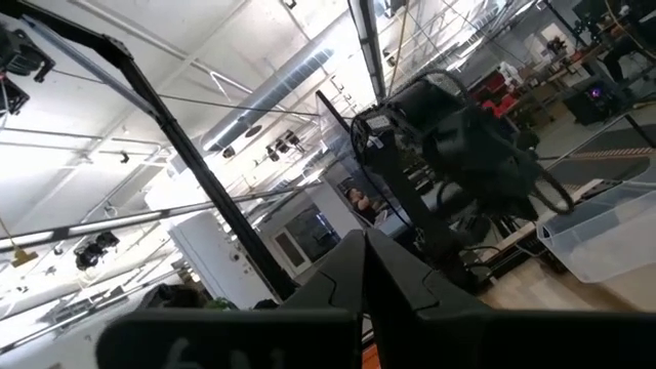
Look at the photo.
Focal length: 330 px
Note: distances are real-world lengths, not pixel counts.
The direct distance between the spot at (115, 109) and the spot at (103, 202) works out to 1.25 meters.
From the spot at (125, 204) to the spot at (582, 122) it is 5.19 meters.
Going straight from the spot at (189, 75) to the spot at (212, 159) covers 1.06 meters.
Seen from the camera, the spot at (582, 122) lies at a depth of 3.88 meters.
The camera is separated from the spot at (115, 109) by 2.55 meters.
